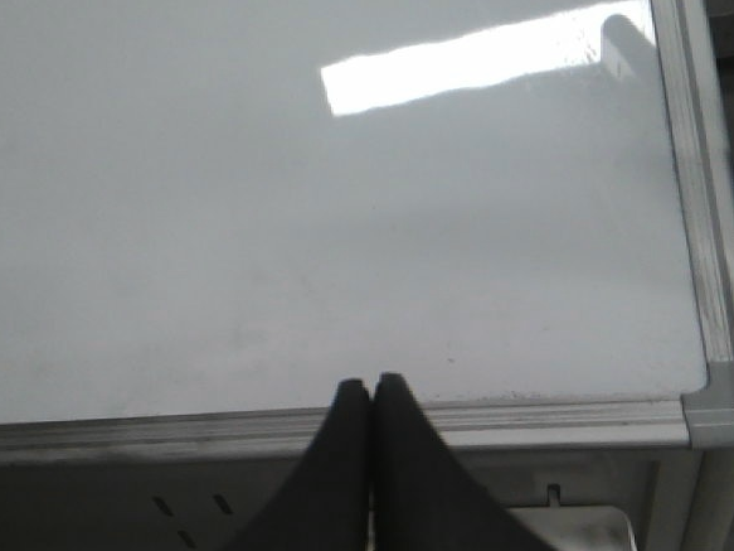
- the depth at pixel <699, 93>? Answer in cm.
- 24.9 cm
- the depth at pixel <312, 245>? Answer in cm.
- 27.1 cm
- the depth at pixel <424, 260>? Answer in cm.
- 26.1 cm
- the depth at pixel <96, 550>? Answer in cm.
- 43.5 cm
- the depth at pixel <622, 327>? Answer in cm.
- 24.2 cm
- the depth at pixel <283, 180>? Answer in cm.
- 27.7 cm
